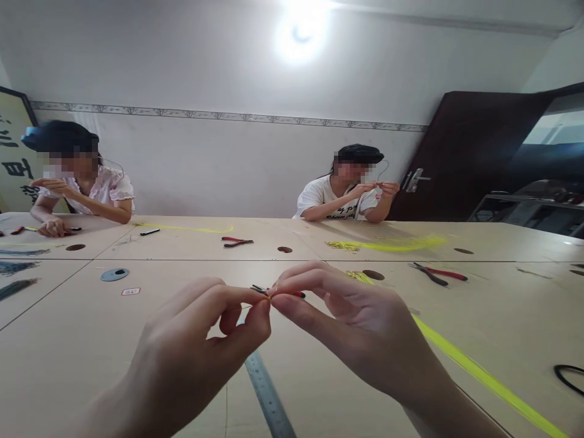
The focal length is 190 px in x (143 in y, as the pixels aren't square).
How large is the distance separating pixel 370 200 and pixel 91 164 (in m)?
1.461

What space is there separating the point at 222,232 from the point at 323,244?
41.9 centimetres

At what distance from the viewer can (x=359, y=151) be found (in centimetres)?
113.2

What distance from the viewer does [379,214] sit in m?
1.209

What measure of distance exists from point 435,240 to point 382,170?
1.693 feet

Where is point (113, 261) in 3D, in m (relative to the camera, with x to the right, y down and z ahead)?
(-0.523, 0.172, 0.447)

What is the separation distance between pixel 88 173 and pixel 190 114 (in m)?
1.372

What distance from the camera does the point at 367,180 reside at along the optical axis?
47.99 inches

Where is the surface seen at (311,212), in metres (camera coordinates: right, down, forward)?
(0.090, -0.044, 1.122)

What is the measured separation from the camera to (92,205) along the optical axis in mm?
574

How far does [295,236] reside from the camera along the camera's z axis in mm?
869

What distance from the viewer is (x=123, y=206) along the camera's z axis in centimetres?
70.4

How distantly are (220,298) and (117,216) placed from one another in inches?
36.08

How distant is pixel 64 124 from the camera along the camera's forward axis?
49.9 cm

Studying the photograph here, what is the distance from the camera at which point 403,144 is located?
93.16 inches

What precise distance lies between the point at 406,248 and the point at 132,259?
1022mm

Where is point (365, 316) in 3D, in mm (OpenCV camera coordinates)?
(42, 78, 135)

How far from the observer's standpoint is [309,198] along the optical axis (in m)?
1.206
